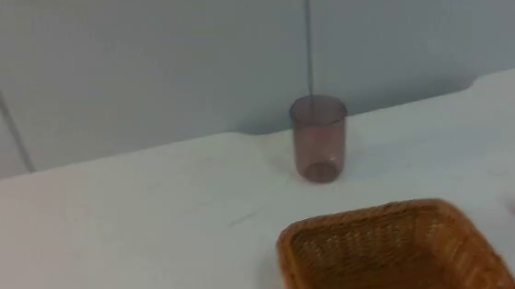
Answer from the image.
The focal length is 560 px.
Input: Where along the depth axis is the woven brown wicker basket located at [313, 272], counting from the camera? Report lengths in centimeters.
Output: 59.0
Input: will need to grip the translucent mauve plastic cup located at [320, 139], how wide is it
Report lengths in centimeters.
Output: 6.5
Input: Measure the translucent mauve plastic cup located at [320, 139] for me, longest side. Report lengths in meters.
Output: 0.112
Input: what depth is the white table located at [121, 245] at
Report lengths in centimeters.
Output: 66.0
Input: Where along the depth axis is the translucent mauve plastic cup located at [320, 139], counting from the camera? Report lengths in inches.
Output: 27.1
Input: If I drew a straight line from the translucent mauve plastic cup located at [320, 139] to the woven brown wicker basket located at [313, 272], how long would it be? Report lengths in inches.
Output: 7.0
